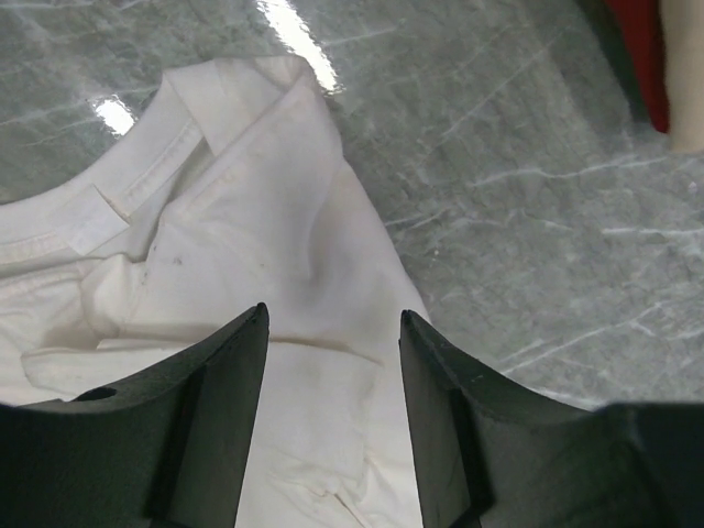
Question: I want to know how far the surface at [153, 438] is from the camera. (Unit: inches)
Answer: ~2.6 inches

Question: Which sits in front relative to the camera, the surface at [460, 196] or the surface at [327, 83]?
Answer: the surface at [327, 83]

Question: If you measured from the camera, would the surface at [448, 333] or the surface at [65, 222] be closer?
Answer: the surface at [65, 222]

